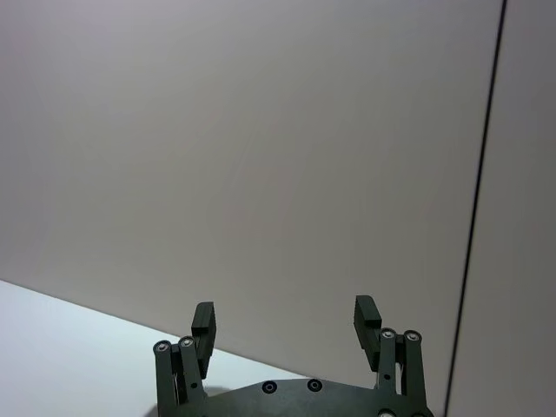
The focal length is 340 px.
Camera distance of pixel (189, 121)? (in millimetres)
486 millimetres
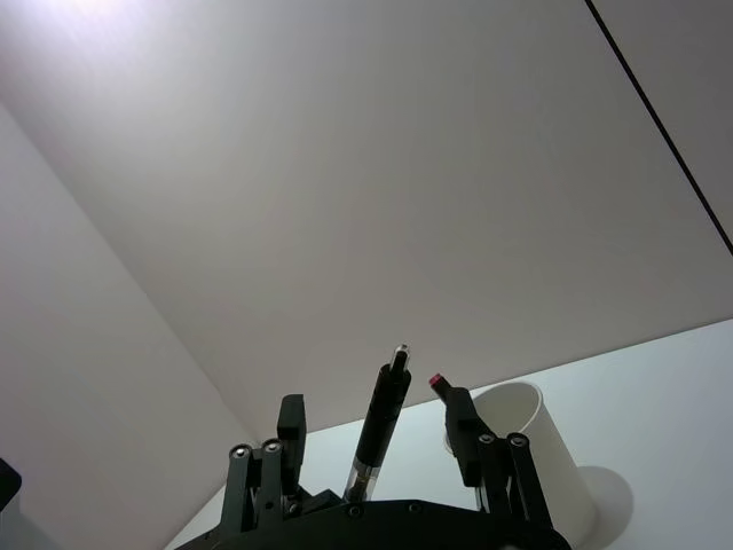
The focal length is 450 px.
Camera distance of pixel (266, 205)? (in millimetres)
702 millimetres
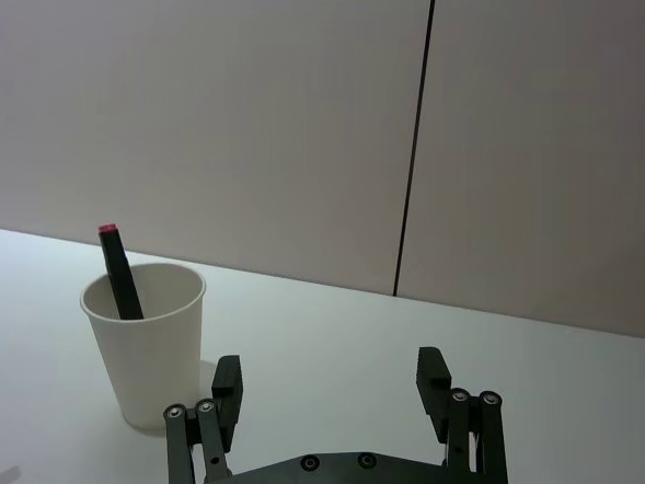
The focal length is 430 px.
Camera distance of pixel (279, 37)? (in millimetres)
457 millimetres
